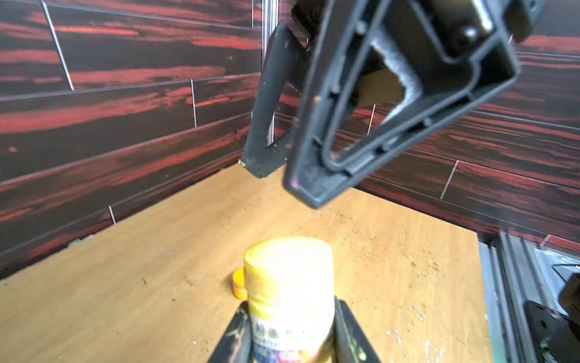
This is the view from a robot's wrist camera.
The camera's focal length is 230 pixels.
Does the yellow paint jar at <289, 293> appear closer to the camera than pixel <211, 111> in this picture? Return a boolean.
True
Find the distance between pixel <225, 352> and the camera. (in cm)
6.8 cm
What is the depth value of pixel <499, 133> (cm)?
51.6 cm
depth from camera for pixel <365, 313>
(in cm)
38.1 cm
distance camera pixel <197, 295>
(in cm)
37.8 cm
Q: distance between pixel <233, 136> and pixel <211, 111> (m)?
0.118 m
